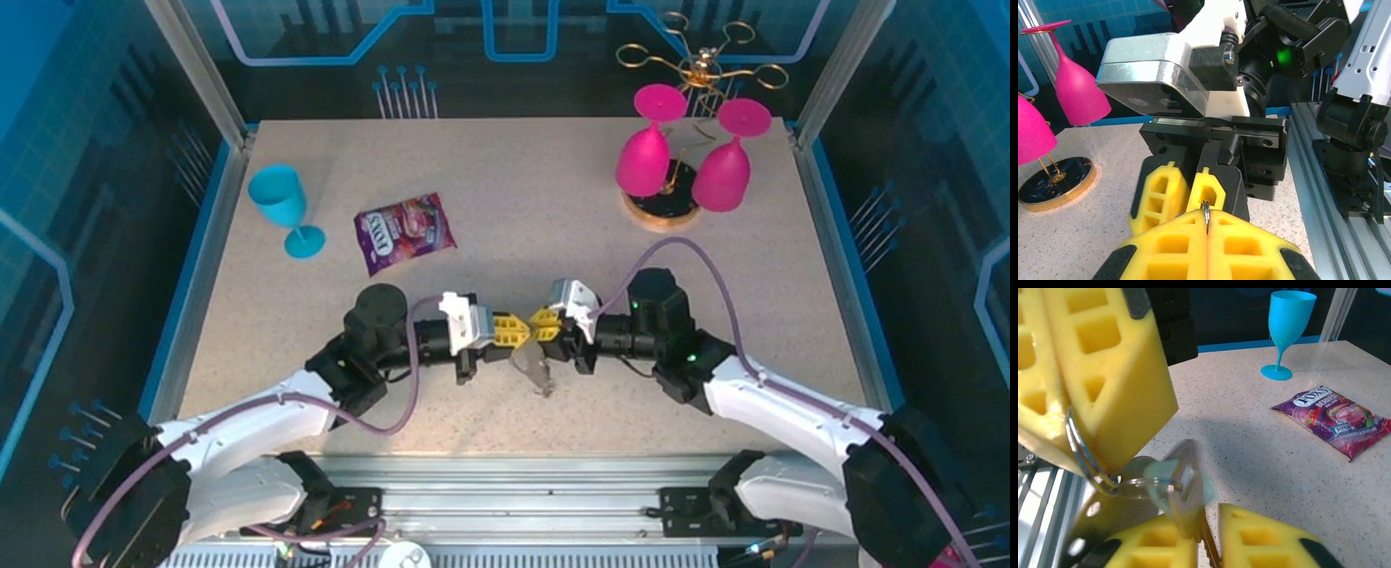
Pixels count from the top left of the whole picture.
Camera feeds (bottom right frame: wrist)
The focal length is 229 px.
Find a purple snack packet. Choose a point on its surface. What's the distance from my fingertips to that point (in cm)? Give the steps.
Where the fingertips would meet: pixel (1208, 515), depth ≈ 9.3 cm
Purple snack packet: pixel (1336, 419), depth ≈ 37.5 cm
Forward = object depth - fingertip depth = 37.5 - 9.3 = 28.2 cm
Right of the fingertips ≈ 21.5 cm
Down from the fingertips ≈ -5.2 cm
Total distance = √(forward² + right² + down²) = √(28.2² + 21.5² + (-5.2)²) = 35.8 cm
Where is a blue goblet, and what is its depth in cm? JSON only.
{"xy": [1288, 323], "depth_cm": 44.2}
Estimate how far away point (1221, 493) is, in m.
0.30
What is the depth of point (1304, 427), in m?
0.40
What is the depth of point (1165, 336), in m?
0.11
